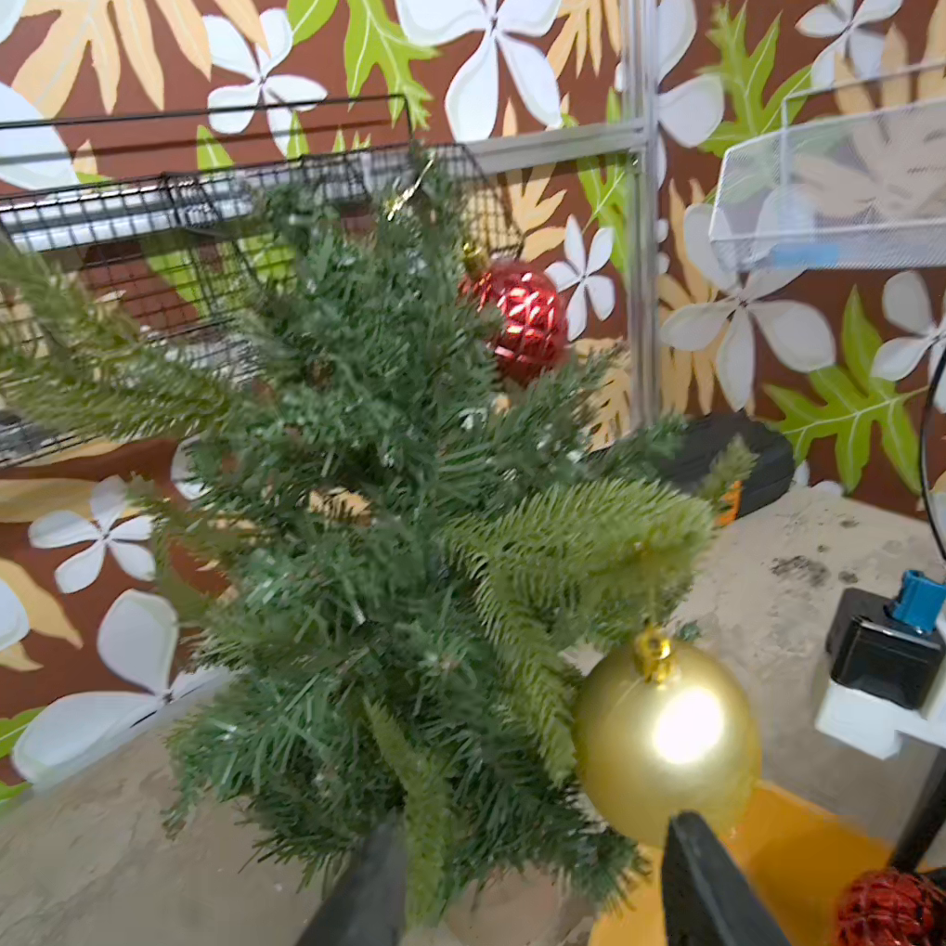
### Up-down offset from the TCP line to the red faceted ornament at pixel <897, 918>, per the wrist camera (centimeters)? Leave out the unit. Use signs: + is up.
-16.3

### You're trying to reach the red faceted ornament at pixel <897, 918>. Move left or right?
right

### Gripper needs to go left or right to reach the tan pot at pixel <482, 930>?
left

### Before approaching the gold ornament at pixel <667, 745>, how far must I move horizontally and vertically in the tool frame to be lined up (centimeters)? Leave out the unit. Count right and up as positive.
(3.6, -4.6)

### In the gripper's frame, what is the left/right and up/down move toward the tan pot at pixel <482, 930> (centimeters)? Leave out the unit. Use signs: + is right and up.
(-3.3, -29.1)

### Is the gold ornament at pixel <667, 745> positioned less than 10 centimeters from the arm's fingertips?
yes

